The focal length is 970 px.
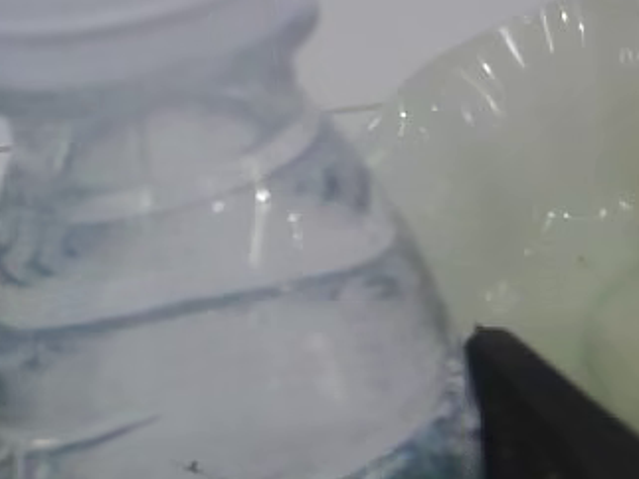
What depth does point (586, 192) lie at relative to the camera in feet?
1.00

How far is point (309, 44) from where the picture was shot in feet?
1.37

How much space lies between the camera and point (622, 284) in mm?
291

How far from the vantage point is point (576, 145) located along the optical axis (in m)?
0.30

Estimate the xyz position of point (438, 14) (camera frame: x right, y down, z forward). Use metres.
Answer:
(0.053, -0.100, 0.434)

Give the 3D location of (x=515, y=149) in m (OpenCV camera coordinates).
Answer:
(0.058, -0.027, 0.297)

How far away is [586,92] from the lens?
1.002 feet

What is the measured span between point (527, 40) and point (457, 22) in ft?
0.43

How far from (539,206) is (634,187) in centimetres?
3.2

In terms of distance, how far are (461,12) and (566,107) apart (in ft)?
0.47

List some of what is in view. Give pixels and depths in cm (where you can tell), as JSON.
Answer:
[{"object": "clear plastic water bottle", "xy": [220, 291]}, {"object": "pale green scalloped plate", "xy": [602, 216], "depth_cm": 30.5}]

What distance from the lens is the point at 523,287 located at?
0.28 meters

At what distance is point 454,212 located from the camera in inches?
10.93

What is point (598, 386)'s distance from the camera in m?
0.26
